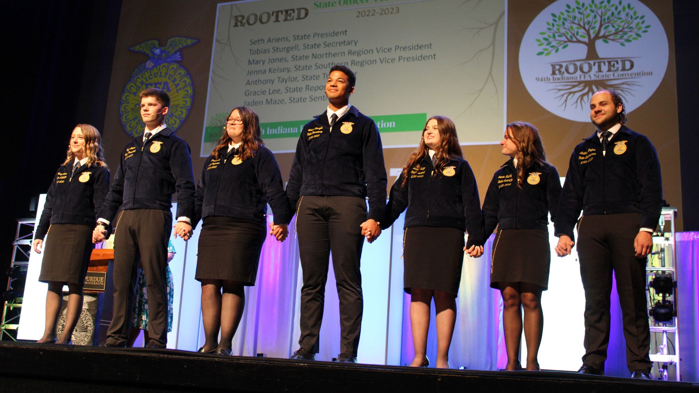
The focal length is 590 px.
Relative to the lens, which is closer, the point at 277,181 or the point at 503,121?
the point at 277,181

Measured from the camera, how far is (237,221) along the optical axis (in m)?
2.87

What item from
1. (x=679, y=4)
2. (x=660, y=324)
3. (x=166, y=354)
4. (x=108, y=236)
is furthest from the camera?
(x=679, y=4)

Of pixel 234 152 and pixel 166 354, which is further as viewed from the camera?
pixel 234 152

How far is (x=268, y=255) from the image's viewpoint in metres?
4.76

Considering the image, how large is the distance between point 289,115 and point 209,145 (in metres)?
0.90

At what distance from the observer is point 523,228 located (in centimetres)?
291

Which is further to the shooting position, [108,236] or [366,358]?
[366,358]

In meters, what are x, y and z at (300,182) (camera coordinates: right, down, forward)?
(-0.24, -0.07, 2.95)

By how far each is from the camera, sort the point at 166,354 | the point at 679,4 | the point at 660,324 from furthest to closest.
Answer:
1. the point at 679,4
2. the point at 660,324
3. the point at 166,354

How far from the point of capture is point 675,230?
4164 mm

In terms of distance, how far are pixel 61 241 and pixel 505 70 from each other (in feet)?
12.0

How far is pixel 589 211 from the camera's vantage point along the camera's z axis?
2.67 metres

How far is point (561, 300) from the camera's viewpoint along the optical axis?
4.11 meters

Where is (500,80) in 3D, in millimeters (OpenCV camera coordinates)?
(1279, -980, 5020)

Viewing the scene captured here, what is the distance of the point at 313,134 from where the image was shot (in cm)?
292

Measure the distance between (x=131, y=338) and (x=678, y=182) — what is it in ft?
13.5

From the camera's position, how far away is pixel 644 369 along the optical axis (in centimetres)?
238

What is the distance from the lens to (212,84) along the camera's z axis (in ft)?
19.4

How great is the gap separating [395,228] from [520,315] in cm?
172

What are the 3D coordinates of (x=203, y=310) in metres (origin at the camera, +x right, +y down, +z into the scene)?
(-0.69, 0.54, 2.82)

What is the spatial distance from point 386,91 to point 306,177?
2608mm

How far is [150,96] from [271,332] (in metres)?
2.18
